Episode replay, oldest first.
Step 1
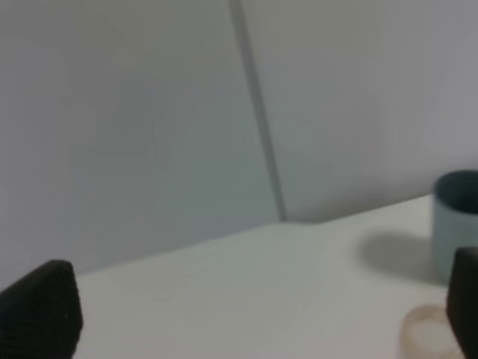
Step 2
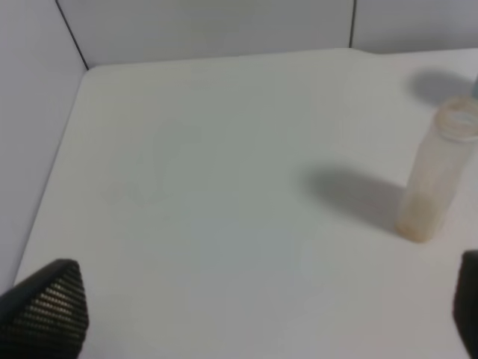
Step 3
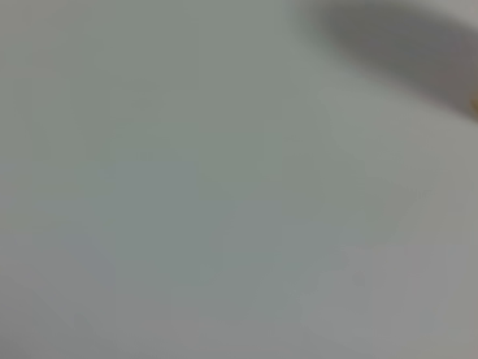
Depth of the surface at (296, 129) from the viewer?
16.7 inches.
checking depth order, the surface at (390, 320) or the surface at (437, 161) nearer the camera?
The surface at (390, 320).
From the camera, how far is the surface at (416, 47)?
18.2 inches.
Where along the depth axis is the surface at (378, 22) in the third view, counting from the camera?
18.7 inches.
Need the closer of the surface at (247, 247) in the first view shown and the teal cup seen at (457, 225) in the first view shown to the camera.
The teal cup seen at (457, 225) in the first view shown.
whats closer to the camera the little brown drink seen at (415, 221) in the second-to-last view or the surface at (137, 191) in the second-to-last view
The little brown drink seen at (415, 221) in the second-to-last view.
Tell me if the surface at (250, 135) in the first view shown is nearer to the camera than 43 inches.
Yes.
